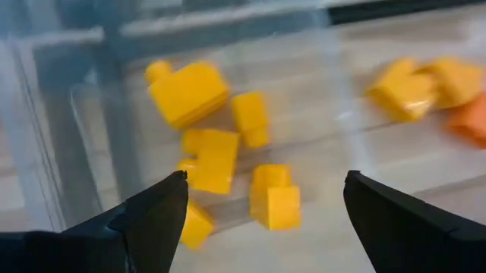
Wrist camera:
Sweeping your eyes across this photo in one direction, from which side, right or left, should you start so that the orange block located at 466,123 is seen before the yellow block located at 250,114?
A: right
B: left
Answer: A
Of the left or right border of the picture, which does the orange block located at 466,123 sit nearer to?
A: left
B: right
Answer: B
